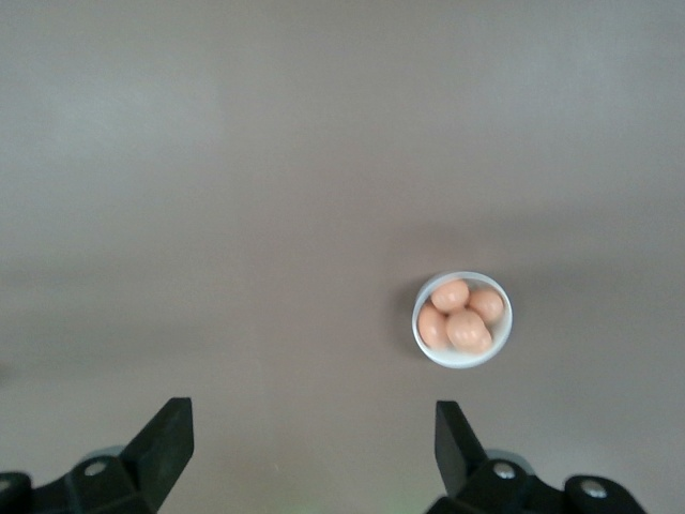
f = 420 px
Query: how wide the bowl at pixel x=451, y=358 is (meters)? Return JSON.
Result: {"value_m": 0.119}
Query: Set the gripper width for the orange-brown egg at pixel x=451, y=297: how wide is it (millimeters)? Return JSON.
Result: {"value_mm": 45}
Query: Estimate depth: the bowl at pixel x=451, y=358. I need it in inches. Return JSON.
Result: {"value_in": 19.7}
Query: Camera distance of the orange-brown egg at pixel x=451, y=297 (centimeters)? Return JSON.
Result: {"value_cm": 47.7}
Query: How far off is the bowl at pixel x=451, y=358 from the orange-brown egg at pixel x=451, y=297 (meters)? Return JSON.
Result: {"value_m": 0.080}
